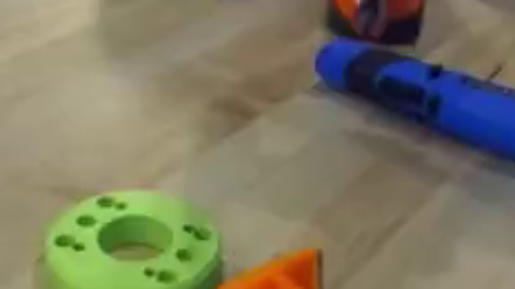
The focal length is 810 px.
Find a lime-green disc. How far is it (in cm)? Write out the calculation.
Location: (134, 241)
Opposite edges: (45, 256), (220, 256)
Apparent size = 220 − 45 = 175 px
True size ≈ 8.5 cm
Distance from the camera = focal length × true size ÷ apparent size = 810 × 8.5 ÷ 175 = 39.3 cm
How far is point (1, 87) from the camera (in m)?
0.56
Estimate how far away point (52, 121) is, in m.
0.53
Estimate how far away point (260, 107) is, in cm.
58.1
